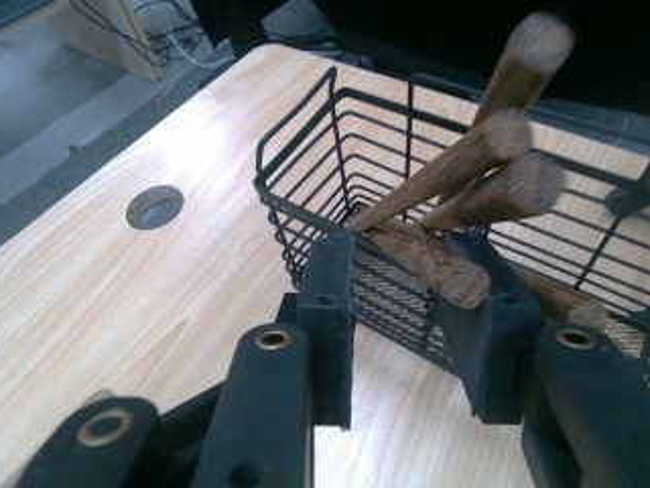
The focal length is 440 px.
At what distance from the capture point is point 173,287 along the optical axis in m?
0.338

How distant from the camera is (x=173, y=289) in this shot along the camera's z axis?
337mm

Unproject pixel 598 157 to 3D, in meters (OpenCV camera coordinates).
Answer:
(0.232, -0.073, 0.357)

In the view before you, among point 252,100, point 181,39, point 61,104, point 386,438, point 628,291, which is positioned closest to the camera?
point 386,438

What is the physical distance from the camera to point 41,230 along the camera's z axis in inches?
15.37

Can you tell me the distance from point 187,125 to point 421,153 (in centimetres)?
23.6

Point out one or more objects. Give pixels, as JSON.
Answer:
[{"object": "wire basket", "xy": [350, 153]}, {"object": "wooden stick", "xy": [425, 263]}]

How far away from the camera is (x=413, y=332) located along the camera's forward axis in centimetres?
24.6

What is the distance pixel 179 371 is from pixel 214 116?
26.5 centimetres

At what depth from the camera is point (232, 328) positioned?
1.019 feet

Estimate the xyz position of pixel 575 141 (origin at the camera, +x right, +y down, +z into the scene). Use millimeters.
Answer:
(221, -91, 373)

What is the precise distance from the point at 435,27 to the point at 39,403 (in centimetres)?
126.7

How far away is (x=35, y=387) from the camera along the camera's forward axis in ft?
1.002

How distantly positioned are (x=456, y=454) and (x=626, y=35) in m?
1.040

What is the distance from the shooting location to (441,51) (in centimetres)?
125.8

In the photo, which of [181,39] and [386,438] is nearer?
[386,438]

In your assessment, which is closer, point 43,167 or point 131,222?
point 131,222

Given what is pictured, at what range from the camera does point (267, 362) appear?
0.206 ft
